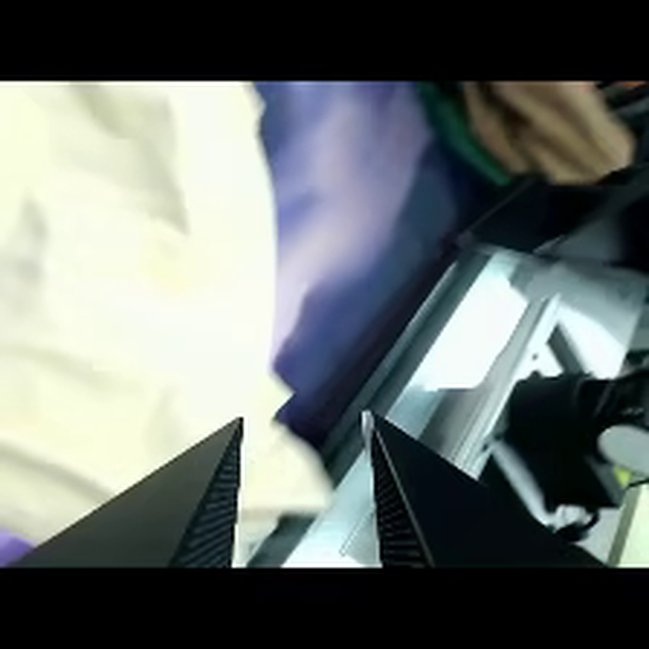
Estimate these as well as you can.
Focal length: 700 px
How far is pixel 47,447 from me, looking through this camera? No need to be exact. approximately 415 millimeters
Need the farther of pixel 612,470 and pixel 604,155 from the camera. pixel 604,155
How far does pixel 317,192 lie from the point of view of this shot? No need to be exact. approximately 606 millimeters
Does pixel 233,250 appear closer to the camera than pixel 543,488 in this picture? yes
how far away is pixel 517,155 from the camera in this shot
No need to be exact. approximately 754 millimeters
